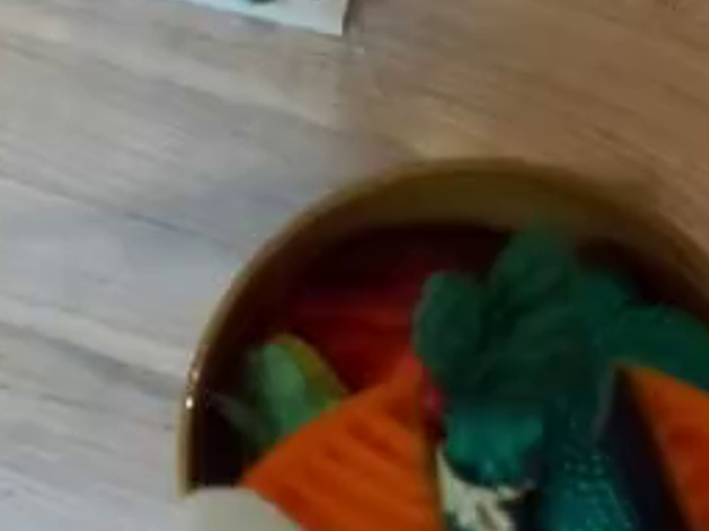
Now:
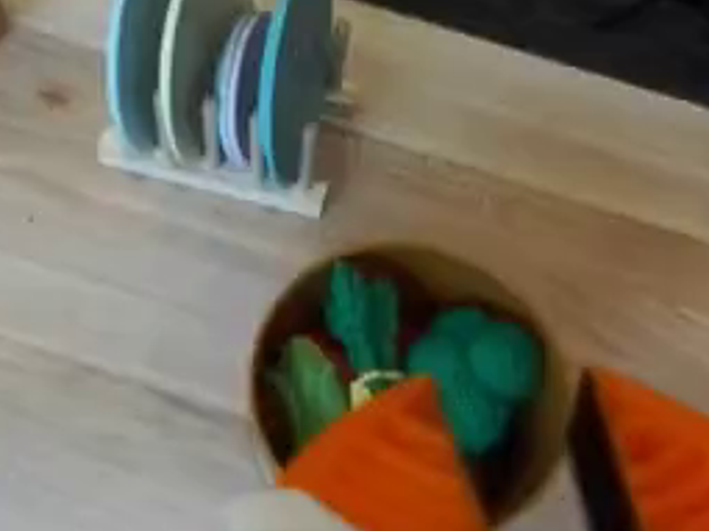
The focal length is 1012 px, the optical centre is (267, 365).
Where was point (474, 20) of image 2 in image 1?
out of view
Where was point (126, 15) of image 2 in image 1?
out of view
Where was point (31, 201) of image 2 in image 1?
out of view
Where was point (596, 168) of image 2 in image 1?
out of view
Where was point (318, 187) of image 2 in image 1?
out of view
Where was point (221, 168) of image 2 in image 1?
out of view
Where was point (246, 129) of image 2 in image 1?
out of view
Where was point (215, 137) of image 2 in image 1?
out of view
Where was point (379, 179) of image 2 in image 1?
out of view
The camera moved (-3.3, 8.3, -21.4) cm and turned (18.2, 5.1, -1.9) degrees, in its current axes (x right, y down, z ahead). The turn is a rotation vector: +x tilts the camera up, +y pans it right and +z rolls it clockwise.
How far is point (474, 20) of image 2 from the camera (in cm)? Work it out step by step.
In image 1: out of view, so can't triangulate
Depth by eye ≈ 163.5 cm
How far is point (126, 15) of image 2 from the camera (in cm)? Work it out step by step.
In image 1: out of view, so can't triangulate
Depth by eye ≈ 46.0 cm
